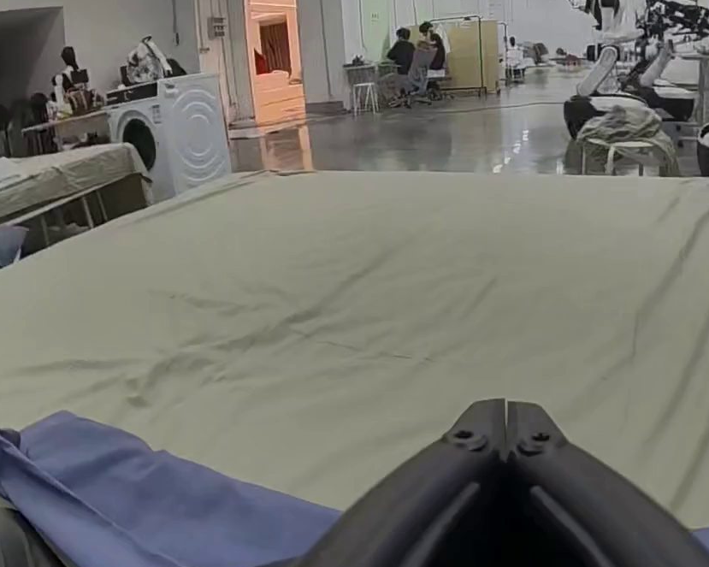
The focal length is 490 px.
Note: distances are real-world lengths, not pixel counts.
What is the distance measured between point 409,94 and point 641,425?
748.2 cm

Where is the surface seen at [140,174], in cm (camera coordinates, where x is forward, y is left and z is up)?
(220.5, 104.7, 46.7)

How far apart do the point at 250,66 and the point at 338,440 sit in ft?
28.005

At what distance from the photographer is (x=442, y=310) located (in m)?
0.585

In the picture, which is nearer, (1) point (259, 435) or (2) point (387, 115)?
(1) point (259, 435)

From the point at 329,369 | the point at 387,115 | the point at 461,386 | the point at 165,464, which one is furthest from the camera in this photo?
the point at 387,115

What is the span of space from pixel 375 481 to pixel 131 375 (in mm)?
333

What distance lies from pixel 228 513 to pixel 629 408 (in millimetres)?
334

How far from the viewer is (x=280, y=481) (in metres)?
0.378

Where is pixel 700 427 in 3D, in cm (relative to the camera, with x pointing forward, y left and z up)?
(31.9, -26.9, -13.1)

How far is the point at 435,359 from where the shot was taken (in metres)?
0.495

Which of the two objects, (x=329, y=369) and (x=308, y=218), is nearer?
(x=329, y=369)

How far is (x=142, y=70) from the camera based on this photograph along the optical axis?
2.762 m

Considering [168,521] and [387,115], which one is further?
[387,115]

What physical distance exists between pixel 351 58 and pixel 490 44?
2284 millimetres

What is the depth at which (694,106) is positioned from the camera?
3797 mm

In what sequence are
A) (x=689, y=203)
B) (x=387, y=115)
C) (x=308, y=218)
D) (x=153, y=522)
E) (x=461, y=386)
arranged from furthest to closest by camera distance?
(x=387, y=115) > (x=308, y=218) > (x=689, y=203) > (x=461, y=386) > (x=153, y=522)

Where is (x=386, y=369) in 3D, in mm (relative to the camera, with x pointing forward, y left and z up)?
(496, -30, -87)

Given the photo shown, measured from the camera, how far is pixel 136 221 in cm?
121.0

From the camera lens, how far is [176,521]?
13.50 inches

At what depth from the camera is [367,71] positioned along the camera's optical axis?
7.121m

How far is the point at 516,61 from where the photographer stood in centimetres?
705.5

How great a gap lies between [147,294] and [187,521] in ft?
1.604
